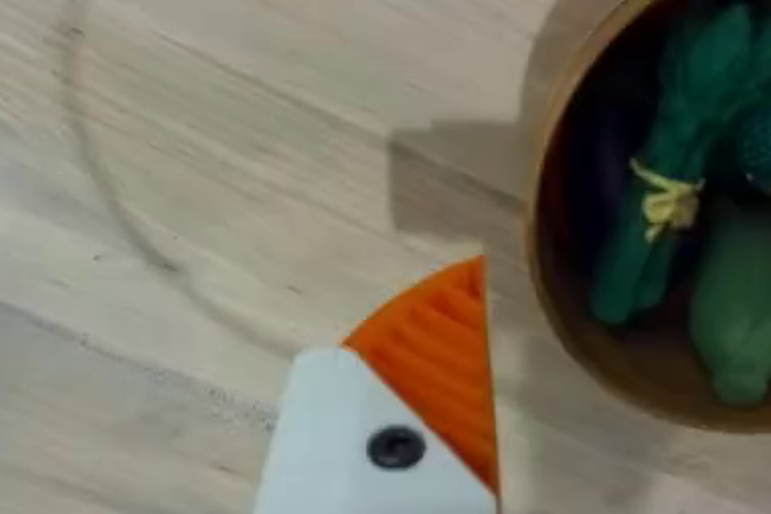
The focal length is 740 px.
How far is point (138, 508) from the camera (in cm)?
34.3
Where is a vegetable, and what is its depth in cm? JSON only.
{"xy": [749, 292], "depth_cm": 23.2}
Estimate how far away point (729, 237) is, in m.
0.245
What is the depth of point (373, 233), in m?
0.303
